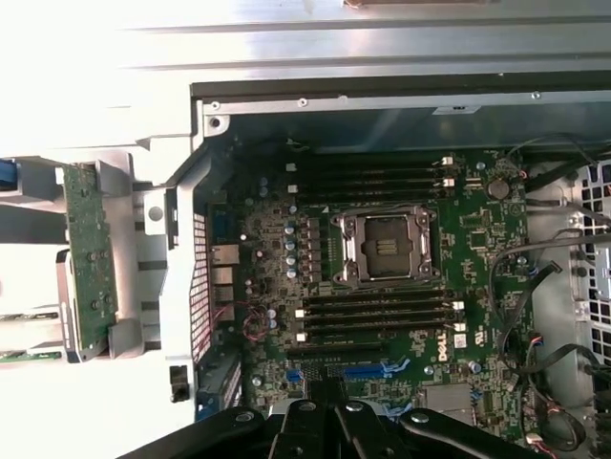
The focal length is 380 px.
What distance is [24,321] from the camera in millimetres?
361

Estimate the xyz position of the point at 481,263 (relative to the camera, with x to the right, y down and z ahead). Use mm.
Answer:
(173, 29, 365)

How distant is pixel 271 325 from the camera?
0.348 m

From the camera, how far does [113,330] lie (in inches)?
13.05

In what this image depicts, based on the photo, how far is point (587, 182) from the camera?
0.372m

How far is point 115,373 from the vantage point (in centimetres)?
36.9

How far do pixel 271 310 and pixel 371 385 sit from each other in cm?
12.1

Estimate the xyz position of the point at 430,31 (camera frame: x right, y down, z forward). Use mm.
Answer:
(131, -212, 390)

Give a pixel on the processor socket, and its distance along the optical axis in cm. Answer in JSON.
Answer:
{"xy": [386, 247], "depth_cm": 36.0}

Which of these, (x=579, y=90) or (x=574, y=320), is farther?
(x=574, y=320)

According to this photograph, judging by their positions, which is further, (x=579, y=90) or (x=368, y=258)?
(x=368, y=258)

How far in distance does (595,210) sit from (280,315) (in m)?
0.324

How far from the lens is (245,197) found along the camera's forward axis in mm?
360

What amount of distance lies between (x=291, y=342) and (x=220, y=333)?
0.069m

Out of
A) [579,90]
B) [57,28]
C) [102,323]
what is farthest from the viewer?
[57,28]

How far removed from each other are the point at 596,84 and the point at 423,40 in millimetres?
209

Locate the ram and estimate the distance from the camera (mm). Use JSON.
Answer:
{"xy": [31, 316], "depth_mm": 347}

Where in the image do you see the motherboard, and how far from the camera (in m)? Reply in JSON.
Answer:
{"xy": [477, 220], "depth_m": 0.367}

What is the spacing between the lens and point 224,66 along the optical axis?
385 millimetres

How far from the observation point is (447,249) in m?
0.364
